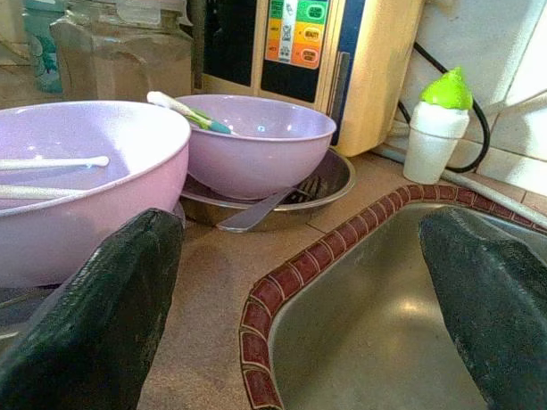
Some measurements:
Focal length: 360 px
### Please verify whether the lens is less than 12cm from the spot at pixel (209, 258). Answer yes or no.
No

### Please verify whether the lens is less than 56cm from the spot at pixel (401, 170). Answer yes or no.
Yes

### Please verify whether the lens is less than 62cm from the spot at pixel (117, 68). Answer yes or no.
Yes

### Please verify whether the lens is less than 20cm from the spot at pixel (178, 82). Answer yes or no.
No

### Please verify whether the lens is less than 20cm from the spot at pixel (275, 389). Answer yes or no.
Yes

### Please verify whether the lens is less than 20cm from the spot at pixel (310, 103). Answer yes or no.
No

